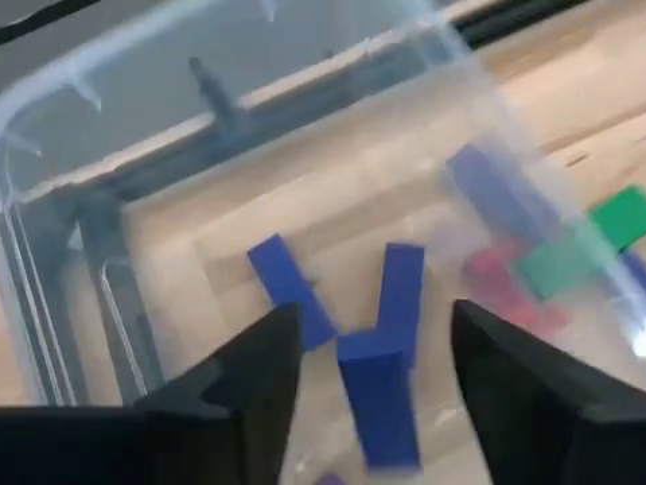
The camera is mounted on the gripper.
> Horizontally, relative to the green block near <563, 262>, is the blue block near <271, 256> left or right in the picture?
Left.
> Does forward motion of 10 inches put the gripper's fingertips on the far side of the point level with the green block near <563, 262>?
Yes.
